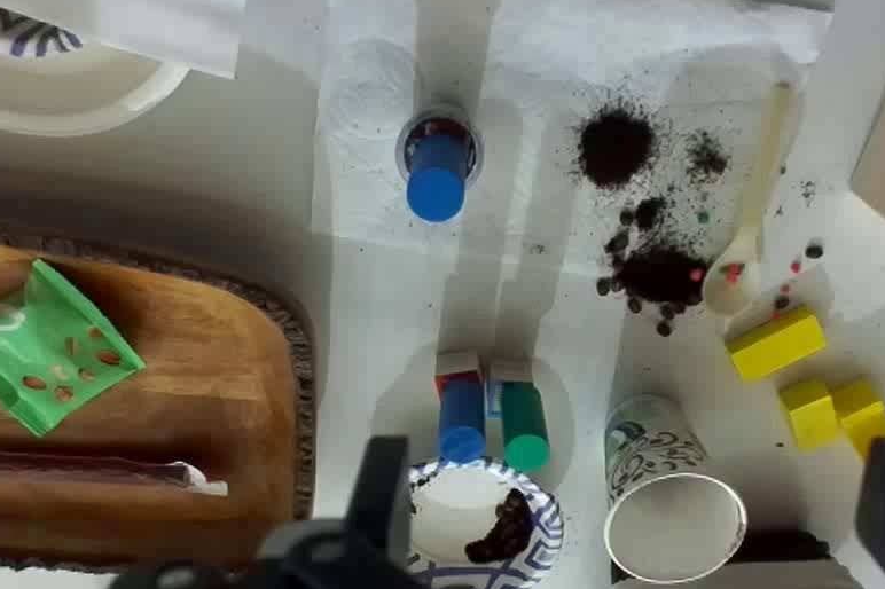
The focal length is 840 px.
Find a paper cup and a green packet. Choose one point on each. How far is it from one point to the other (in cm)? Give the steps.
Paper cup: at (656, 447), depth ~ 53.2 cm
Green packet: at (42, 347), depth ~ 53.7 cm
Gap in the image plane ~ 39.5 cm
Depth gap = 53.7 - 53.2 = 0.5 cm
Straight-line distance = sqrt(gap in the image plane**2 + depth gap**2) = sqrt(39.5**2 + 0.5**2) = 39.5 cm
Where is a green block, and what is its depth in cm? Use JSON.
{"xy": [526, 425], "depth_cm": 52.0}
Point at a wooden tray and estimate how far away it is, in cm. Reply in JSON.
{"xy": [216, 384], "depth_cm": 57.8}
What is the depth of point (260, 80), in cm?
49.0
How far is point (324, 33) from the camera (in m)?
0.476
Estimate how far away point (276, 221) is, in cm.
53.4
